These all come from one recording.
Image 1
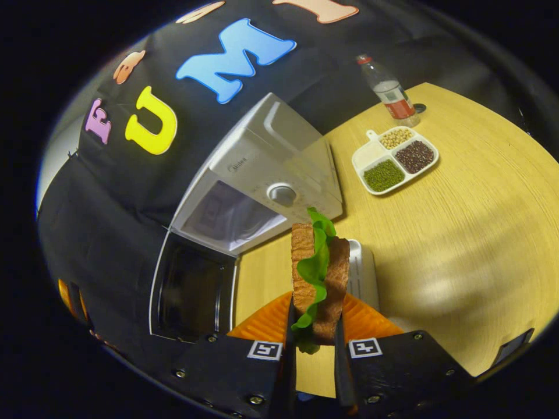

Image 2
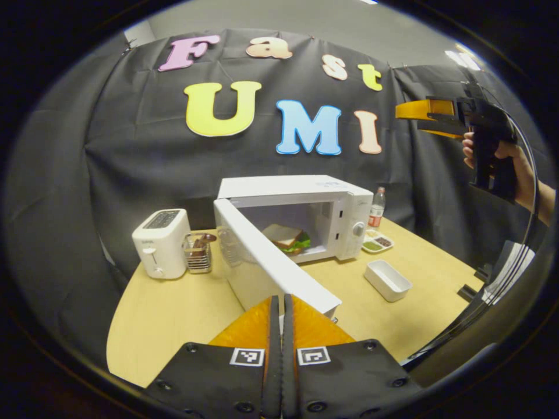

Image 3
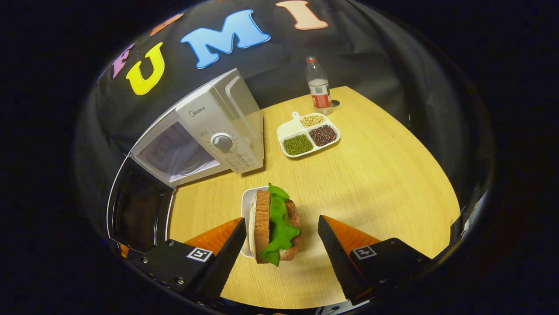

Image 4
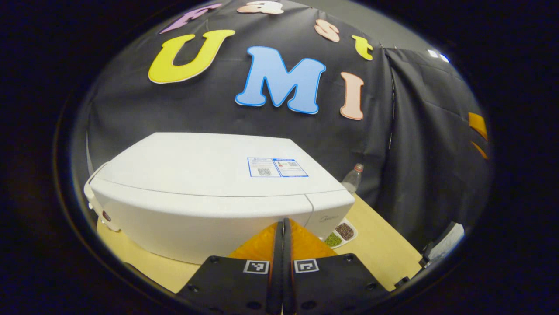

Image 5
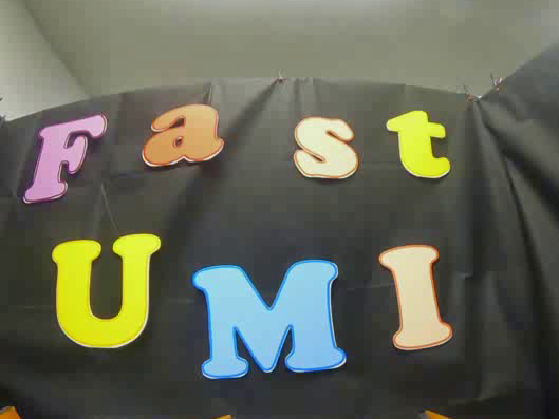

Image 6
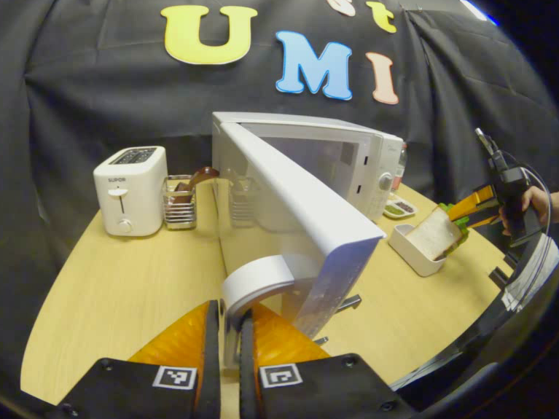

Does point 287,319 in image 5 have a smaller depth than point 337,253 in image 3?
no
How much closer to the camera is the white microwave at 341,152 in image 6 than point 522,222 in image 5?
156 mm
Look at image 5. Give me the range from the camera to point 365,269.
805 mm
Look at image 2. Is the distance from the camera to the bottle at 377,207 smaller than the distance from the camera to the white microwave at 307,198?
no
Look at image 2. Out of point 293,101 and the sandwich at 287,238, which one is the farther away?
point 293,101
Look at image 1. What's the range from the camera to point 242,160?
237 mm
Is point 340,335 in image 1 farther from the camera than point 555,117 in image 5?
no
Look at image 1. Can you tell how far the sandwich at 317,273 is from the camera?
107 mm
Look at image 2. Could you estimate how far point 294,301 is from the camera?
122 mm
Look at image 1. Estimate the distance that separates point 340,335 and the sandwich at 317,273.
46 mm
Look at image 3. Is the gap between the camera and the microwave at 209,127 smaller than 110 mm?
no
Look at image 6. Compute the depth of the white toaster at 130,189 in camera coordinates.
375 mm
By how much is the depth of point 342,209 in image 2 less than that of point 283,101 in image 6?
249 mm
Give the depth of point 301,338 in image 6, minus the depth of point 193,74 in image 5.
-1981 mm
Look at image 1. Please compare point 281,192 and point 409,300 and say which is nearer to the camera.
point 409,300
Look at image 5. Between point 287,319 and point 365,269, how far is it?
241 mm
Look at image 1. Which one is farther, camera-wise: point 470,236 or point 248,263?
point 248,263
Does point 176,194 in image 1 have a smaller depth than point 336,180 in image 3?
no
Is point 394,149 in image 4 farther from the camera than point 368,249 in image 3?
yes
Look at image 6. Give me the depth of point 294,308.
128 mm
